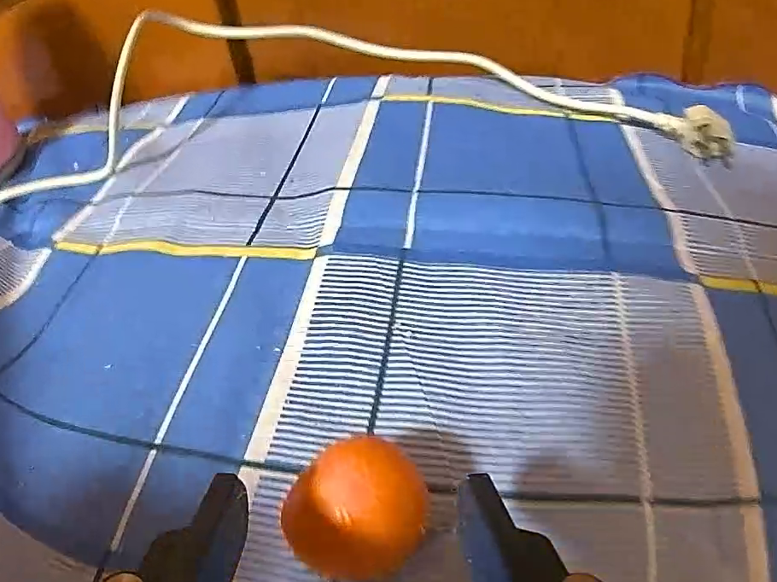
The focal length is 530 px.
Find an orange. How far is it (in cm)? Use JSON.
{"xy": [359, 509], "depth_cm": 12.4}
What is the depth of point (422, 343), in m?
0.200
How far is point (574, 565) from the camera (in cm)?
13.5
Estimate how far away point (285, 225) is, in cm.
25.9
